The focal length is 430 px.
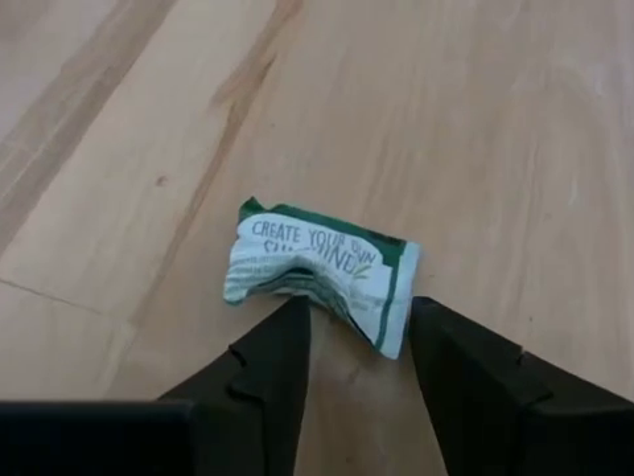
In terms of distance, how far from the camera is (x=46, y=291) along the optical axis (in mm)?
105

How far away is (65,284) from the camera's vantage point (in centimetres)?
10.6

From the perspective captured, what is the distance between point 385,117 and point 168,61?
2.81 inches

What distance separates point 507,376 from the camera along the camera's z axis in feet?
0.213

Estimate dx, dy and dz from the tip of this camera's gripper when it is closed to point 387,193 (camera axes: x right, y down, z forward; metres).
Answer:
(0.009, -0.032, 0.010)

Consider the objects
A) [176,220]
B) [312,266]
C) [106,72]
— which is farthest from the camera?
[106,72]

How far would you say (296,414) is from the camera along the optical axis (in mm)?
85

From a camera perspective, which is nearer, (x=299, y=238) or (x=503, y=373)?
(x=503, y=373)

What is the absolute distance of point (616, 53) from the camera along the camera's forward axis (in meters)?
0.144

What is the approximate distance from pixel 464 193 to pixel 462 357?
2.28 inches

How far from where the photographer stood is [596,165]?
125 mm

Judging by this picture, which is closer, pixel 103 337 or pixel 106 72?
pixel 103 337

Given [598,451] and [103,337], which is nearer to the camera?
[598,451]

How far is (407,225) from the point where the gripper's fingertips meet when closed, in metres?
0.027

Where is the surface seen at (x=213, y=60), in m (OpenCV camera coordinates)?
(-0.033, -0.057, 0.137)

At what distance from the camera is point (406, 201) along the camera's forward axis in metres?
0.118

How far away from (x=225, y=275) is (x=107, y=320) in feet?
0.099

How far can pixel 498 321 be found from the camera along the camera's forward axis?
0.105 meters

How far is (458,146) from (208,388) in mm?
100

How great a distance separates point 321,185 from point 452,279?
43mm

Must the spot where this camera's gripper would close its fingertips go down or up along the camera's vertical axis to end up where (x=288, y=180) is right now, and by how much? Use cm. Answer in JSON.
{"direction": "up", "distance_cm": 3.6}

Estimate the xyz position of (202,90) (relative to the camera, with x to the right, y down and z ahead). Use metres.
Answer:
(-0.035, -0.046, 0.132)

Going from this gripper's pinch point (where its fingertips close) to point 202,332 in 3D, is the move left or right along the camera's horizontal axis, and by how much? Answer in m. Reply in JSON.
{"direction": "left", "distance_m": 0.037}

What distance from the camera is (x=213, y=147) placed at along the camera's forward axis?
123mm

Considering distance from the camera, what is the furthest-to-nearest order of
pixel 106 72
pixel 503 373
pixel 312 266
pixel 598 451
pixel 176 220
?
pixel 106 72
pixel 176 220
pixel 312 266
pixel 503 373
pixel 598 451

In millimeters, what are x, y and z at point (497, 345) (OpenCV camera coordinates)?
(33, 19, 76)

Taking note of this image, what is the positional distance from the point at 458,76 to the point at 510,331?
3.24 inches
